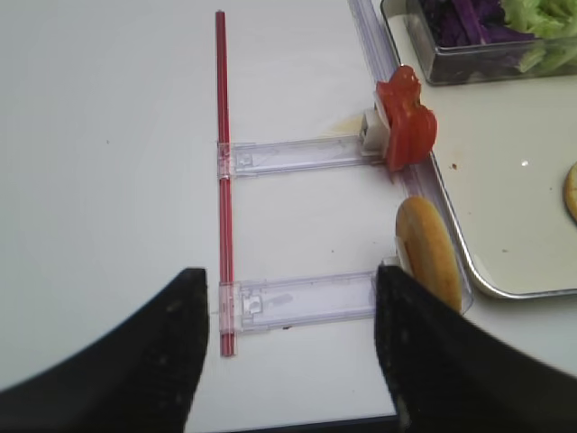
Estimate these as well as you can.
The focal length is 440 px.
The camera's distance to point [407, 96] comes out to 14.9 inches.
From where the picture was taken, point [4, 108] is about 17.9 inches away.
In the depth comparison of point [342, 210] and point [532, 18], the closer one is point [342, 210].
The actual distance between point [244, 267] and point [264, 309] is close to 1.5 inches.
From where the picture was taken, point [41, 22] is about 20.9 inches away.
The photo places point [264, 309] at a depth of 13.3 inches.
